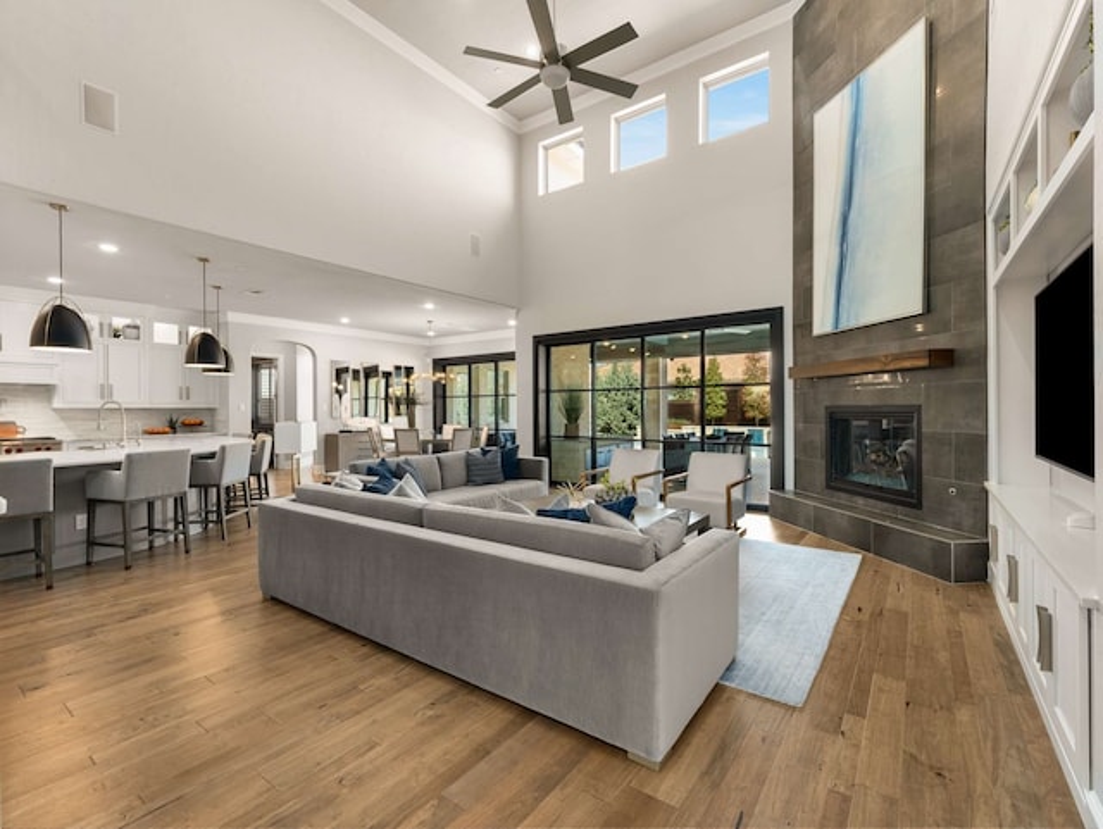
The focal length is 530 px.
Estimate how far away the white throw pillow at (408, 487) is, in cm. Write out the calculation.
Edge pixels: (388, 494), (425, 494)
Real size ≈ 23.7 cm
Size in the image = 425 - 388 = 37 px
Distance from the camera = focal length × real size / size in the image = 530 × 23.7 / 37 = 339.5 cm
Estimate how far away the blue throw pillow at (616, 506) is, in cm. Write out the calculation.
Edge pixels: (599, 503), (637, 503)
Real size ≈ 19.0 cm
Size in the image = 637 - 599 = 38 px
Distance from the camera = focal length × real size / size in the image = 530 × 19.0 / 38 = 265.0 cm
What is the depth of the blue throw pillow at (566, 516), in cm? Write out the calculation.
Edge pixels: (535, 513), (589, 516)
Real size ≈ 24.7 cm
Size in the image = √((589 - 535)² + (516 - 513)²) = 54 px
Distance from the camera = focal length × real size / size in the image = 530 × 24.7 / 54 = 242.4 cm
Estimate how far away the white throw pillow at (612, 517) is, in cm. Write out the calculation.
Edge pixels: (586, 509), (638, 532)
Real size ≈ 25.4 cm
Size in the image = √((638 - 586)² + (532 - 509)²) = 57 px
Distance from the camera = focal length × real size / size in the image = 530 × 25.4 / 57 = 236.2 cm
